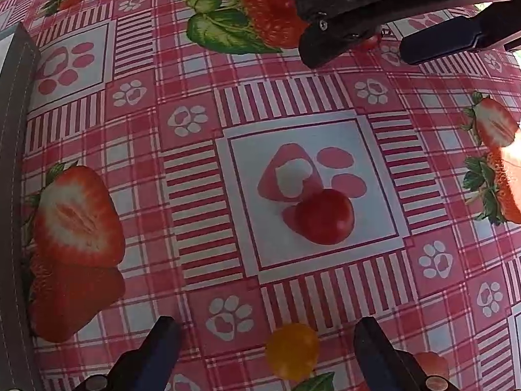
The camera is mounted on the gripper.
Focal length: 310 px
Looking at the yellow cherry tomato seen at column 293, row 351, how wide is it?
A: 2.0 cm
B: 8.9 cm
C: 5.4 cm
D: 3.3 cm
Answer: A
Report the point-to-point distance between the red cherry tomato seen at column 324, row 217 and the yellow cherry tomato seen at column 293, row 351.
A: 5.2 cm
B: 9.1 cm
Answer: A
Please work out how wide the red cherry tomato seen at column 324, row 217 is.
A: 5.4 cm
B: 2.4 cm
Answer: B
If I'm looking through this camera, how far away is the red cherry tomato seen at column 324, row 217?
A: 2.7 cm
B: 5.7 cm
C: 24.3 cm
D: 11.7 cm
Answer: D
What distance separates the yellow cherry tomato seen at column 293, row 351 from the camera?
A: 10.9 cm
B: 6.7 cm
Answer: A
